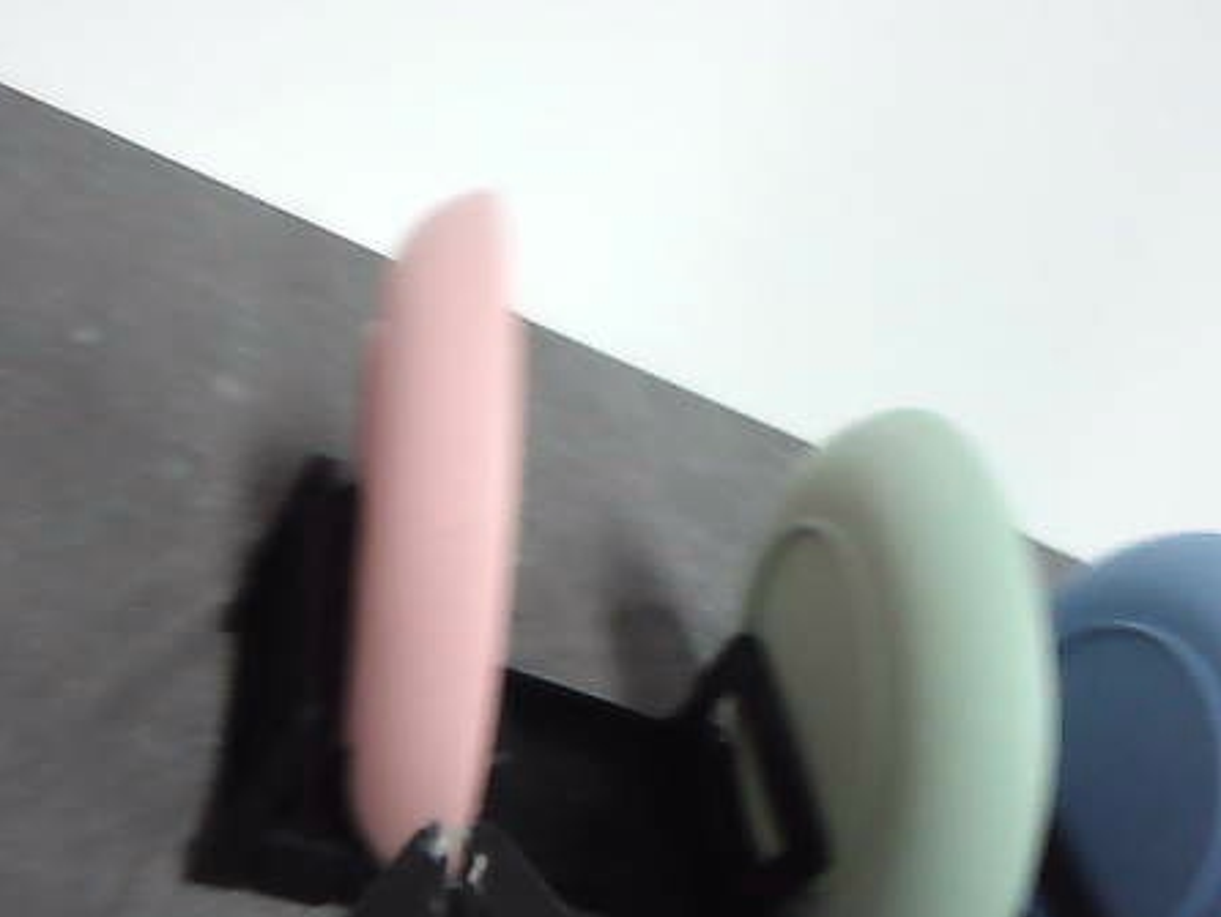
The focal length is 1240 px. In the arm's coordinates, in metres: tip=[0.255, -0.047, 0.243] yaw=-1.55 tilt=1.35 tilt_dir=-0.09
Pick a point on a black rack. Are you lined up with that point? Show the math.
Black rack: at (620, 800)
Spot straight below the gripper: below the image
Offset right in the image ≈ 0.169 m
Offset up in the image ≈ 0.263 m
Image right, in the arm's axes = (cos(yaw), sin(yaw)) = (cos(-1.55), sin(-1.55)) = (0.021, -1.000)
Image up, in the arm's axes = (-sin(yaw), cos(yaw)) = (1.000, 0.021)
Move = offset right · image right + offset up · image up = 0.169 · (0.021, -1.000) + 0.263 · (1.000, 0.021) = (0.267, -0.163) m
Target = tip + move = (0.255, -0.047) + (0.267, -0.163) = (0.522, -0.210) m
Distance to move = √(0.267² + (-0.163)²) = 0.313 m
Lined up (within 0.02 m)? 0.313 ≥ 0.02, so no
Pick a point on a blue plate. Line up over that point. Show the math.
Blue plate: at (1181, 633)
Spot straight below the gripper: below the image
Offset right in the image ≈ 0.299 m
Offset up in the image ≈ 0.260 m
Image right, in the arm's axes = (cos(yaw), sin(yaw)) = (cos(-1.55), sin(-1.55)) = (0.021, -1.000)
Image up, in the arm's axes = (-sin(yaw), cos(yaw)) = (1.000, 0.021)
Move = offset right · image right + offset up · image up = 0.299 · (0.021, -1.000) + 0.260 · (1.000, 0.021) = (0.266, -0.294) m
Target = tip + move = (0.255, -0.047) + (0.266, -0.294) = (0.521, -0.341) m
Distance to move = √(0.266² + (-0.294)²) = 0.396 m
Lined up to begin with (within 0.02 m)? 0.396 ≥ 0.02, so no
